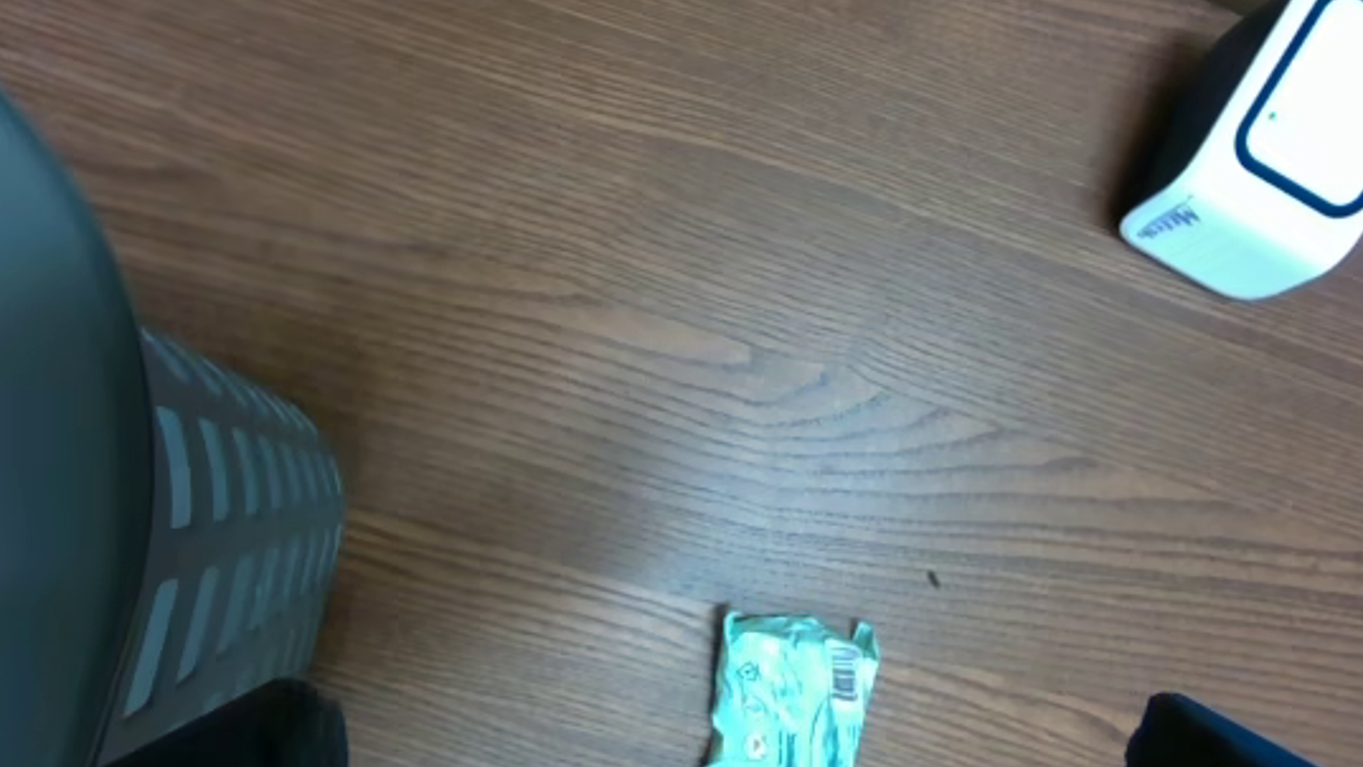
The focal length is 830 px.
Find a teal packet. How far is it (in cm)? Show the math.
Location: (793, 669)
Endpoints: (713, 748), (854, 766)
Size in pixels = sqrt((854 - 713)^2 + (766 - 748)^2) = 142 px
True size ≈ 6.4 cm
Depth = focal length * true size / size in pixels = 830 * 6.4 / 142 = 37.4 cm
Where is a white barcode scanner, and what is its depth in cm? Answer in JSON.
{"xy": [1328, 80], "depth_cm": 35.6}
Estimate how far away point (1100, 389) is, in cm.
42.5
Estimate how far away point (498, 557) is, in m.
0.376
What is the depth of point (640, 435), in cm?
38.8
